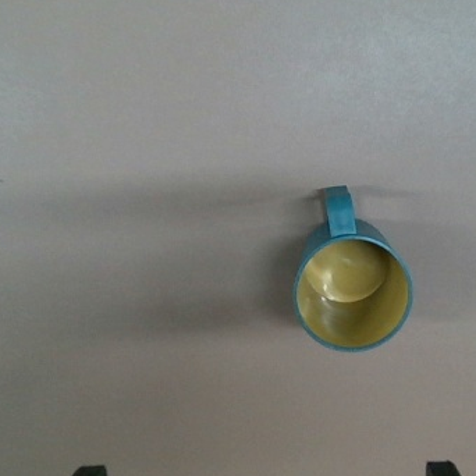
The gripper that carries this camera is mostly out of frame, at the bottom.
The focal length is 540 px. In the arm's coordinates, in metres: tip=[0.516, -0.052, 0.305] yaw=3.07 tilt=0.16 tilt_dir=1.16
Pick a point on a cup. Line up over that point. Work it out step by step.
Cup: at (352, 291)
Spot straight below the gripper: (304, 266)
Gap right in the image ≈ 0.039 m
Gap up in the image ≈ -0.035 m
Image right, in the arm's axes = (cos(yaw), sin(yaw)) = (cos(3.07), sin(3.07)) = (-0.997, 0.072)
Image up, in the arm's axes = (-sin(yaw), cos(yaw)) = (-0.072, -0.997)
Move = gap right × image right + gap up × image up = 0.039 × (-0.997, 0.072) + (-0.035) × (-0.072, -0.997) = (-0.036, 0.038) m
New position = tip + move = (0.516, -0.052) + (-0.036, 0.038) = (0.480, -0.014) m
Distance to move = √((-0.036)² + 0.038²) = 0.052 m
Lined up before the move (within 0.02 m)? 0.052 ≥ 0.02, so no
